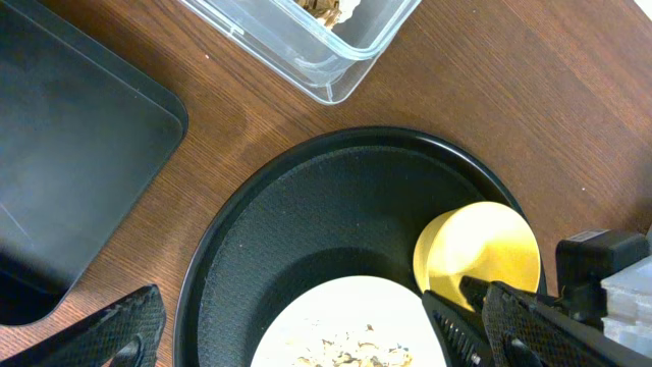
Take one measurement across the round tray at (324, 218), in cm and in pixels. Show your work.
Physical span ≈ 30.1 cm
Opposite edges: (180, 294), (483, 166)
Span in pixels = √((483 - 180)² + (294 - 166)²) = 329 px
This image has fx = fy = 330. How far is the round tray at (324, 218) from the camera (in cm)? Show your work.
Depth = focal length · physical span / span in pixels = 330 · 30.1 / 329 = 30.2 cm
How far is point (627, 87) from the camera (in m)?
0.418
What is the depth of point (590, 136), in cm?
40.0
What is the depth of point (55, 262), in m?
0.250
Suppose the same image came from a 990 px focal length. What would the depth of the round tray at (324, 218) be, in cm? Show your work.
Depth = focal length · physical span / span in pixels = 990 · 30.1 / 329 = 90.6 cm
